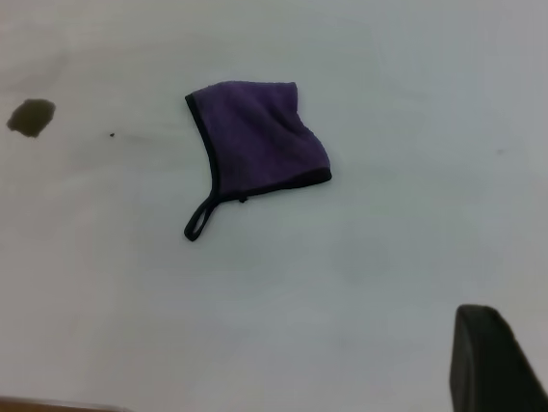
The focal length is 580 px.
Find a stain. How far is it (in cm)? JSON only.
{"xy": [33, 115], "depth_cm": 57.4}
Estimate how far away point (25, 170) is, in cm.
54.3
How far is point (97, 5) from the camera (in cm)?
65.2
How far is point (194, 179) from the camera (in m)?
0.542
